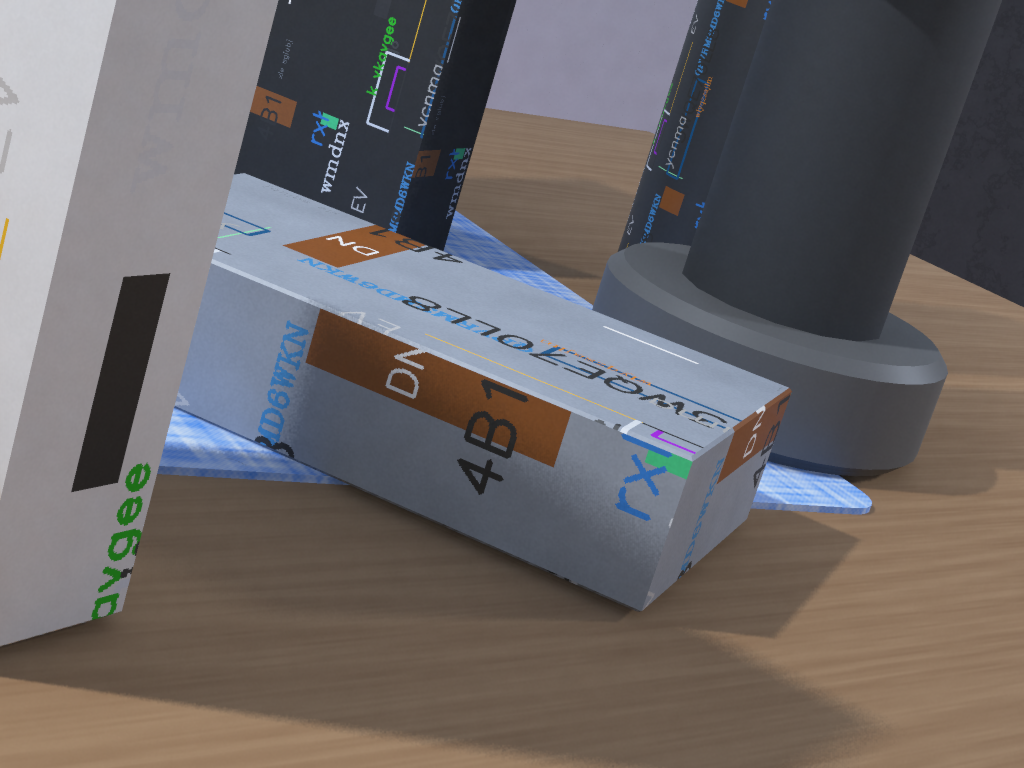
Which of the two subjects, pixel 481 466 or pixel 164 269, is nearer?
pixel 164 269

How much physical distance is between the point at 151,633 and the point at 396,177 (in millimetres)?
304

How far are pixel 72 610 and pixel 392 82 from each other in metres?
0.324

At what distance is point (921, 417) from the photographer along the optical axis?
0.579 meters

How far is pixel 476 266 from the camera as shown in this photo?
520 millimetres

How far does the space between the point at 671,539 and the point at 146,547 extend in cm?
11.3

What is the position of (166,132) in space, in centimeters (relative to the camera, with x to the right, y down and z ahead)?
(-5.5, -4.0, 31.5)

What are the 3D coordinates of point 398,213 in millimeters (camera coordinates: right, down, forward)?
(-37, -55, 641)

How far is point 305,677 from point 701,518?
12.4cm

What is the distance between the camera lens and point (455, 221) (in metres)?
0.736

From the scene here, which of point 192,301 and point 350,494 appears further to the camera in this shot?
point 350,494

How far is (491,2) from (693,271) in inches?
4.67

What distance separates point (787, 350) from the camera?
55.2 centimetres

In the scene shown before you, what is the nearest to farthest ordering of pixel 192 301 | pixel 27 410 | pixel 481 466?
pixel 27 410, pixel 192 301, pixel 481 466

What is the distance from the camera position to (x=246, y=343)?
0.454m

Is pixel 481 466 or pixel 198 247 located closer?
pixel 198 247

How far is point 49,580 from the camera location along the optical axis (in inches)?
13.22

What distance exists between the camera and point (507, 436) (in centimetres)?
43.3

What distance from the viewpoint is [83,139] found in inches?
11.80

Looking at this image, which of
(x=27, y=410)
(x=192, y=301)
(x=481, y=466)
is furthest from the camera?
(x=481, y=466)

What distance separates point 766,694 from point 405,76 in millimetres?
288

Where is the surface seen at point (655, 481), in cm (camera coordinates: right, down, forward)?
(3.1, 2.1, 42.2)

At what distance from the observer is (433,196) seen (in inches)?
25.82
